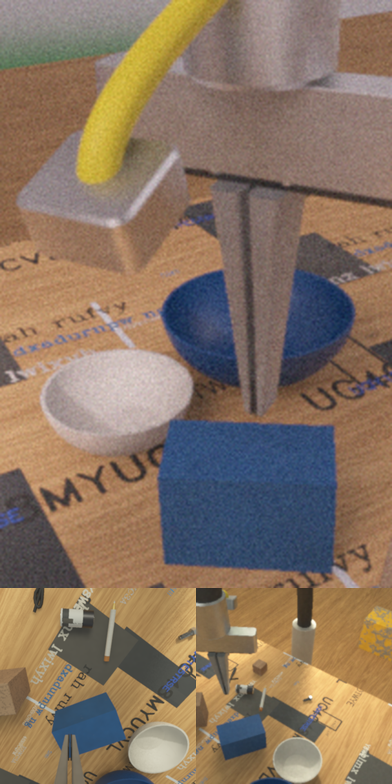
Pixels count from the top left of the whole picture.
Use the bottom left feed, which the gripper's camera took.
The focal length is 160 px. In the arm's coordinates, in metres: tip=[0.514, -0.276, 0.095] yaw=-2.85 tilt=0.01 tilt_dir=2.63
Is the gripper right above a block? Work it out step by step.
Block: pixel (88, 724)
Going straight down, the gripper lands at: (69, 690)
Gap right in the image ≈ 0.029 m
Gap up in the image ≈ -0.028 m
Image right, in the arm's axes = (cos(yaw), sin(yaw)) = (cos(-2.85), sin(-2.85)) = (-0.958, -0.287)
Image up, in the arm's axes = (-sin(yaw), cos(yaw)) = (0.287, -0.958)
Move = gap right × image right + gap up × image up = 0.029 × (-0.958, -0.287) + (-0.028) × (0.287, -0.958) = (-0.036, 0.019) m
Target = tip + move = (0.514, -0.276) + (-0.036, 0.019) = (0.478, -0.257) m
Distance to move = √((-0.036)² + 0.019²) = 0.041 m
Lined up (within 0.02 m)? 0.041 ≥ 0.02, so no
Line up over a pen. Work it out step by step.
Pen: pixel (110, 632)
Going straight down, the gripper lands at: (69, 690)
Gap right in the image ≈ 0.066 m
Gap up in the image ≈ 0.105 m
Image right, in the arm's axes = (cos(yaw), sin(yaw)) = (cos(-2.85), sin(-2.85)) = (-0.958, -0.287)
Image up, in the arm's axes = (-sin(yaw), cos(yaw)) = (0.287, -0.958)
Move = gap right × image right + gap up × image up = 0.066 × (-0.958, -0.287) + 0.105 × (0.287, -0.958) = (-0.033, -0.120) m
Target = tip + move = (0.514, -0.276) + (-0.033, -0.120) = (0.481, -0.396) m
Distance to move = √((-0.033)² + (-0.120)²) = 0.124 m
Lined up before moving (within 0.02 m)? 0.124 ≥ 0.02, so no
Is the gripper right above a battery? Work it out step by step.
Battery: pixel (76, 618)
Going straight down, the gripper lands at: (69, 690)
Gap right in the image ≈ 0.010 m
Gap up in the image ≈ 0.125 m
Image right, in the arm's axes = (cos(yaw), sin(yaw)) = (cos(-2.85), sin(-2.85)) = (-0.958, -0.287)
Image up, in the arm's axes = (-sin(yaw), cos(yaw)) = (0.287, -0.958)
Move = gap right × image right + gap up × image up = 0.010 × (-0.958, -0.287) + 0.125 × (0.287, -0.958) = (0.026, -0.123) m
Target = tip + move = (0.514, -0.276) + (0.026, -0.123) = (0.540, -0.399) m
Distance to move = √(0.026² + (-0.123)²) = 0.126 m
Lined up (within 0.02 m)? 0.126 ≥ 0.02, so no
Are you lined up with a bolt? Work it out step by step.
Bolt: pixel (190, 632)
Going straight down, the gripper lands at: (69, 690)
Gap right in the image ≈ 0.198 m
Gap up in the image ≈ 0.107 m
Image right, in the arm's axes = (cos(yaw), sin(yaw)) = (cos(-2.85), sin(-2.85)) = (-0.958, -0.287)
Image up, in the arm's axes = (-sin(yaw), cos(yaw)) = (0.287, -0.958)
Move = gap right × image right + gap up × image up = 0.198 × (-0.958, -0.287) + 0.107 × (0.287, -0.958) = (-0.159, -0.159) m
Target = tip + move = (0.514, -0.276) + (-0.159, -0.159) = (0.355, -0.435) m
Distance to move = √((-0.159)² + (-0.159)²) = 0.225 m
Lined up (within 0.02 m)? 0.225 ≥ 0.02, so no
